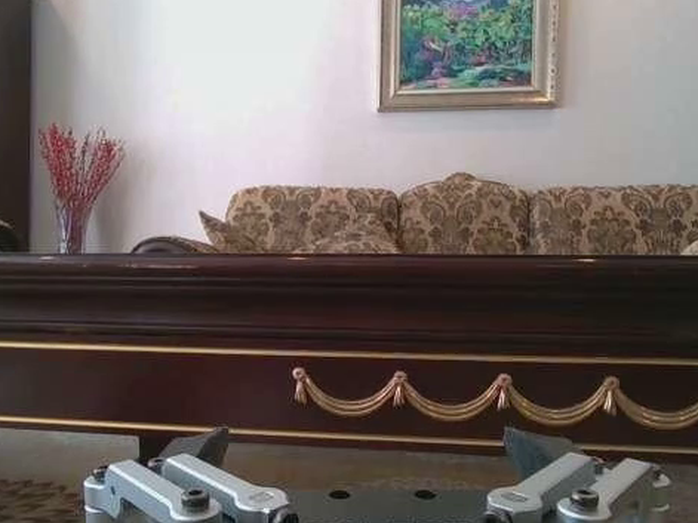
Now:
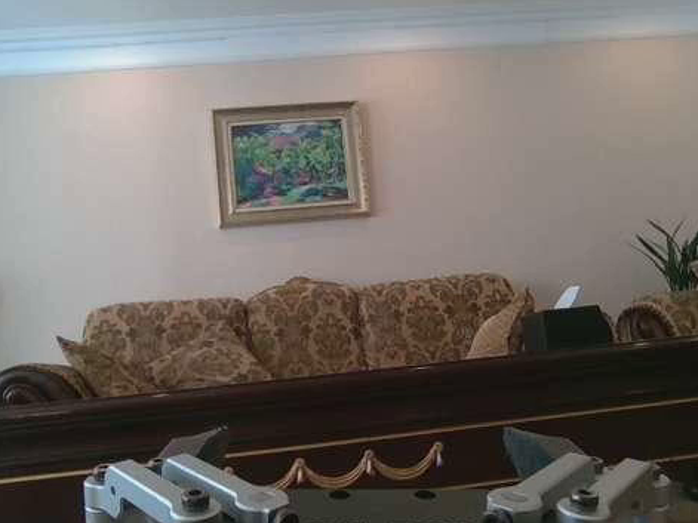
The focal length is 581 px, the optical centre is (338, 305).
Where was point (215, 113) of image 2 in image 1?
out of view
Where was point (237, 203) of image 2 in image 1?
[400, 84]
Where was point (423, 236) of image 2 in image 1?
[618, 136]
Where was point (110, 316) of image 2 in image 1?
[254, 198]
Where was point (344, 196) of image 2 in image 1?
[526, 81]
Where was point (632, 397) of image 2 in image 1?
out of view
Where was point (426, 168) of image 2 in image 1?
[635, 50]
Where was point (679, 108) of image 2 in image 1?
out of view
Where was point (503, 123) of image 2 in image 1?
out of view
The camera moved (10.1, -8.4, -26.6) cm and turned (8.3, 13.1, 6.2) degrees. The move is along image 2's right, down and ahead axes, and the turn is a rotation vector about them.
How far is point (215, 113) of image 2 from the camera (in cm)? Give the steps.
In image 1: out of view, so can't triangulate
Estimated depth ~ 302.3 cm
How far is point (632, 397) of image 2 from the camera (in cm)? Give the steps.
In image 1: out of view, so can't triangulate
Estimated depth ~ 92.0 cm
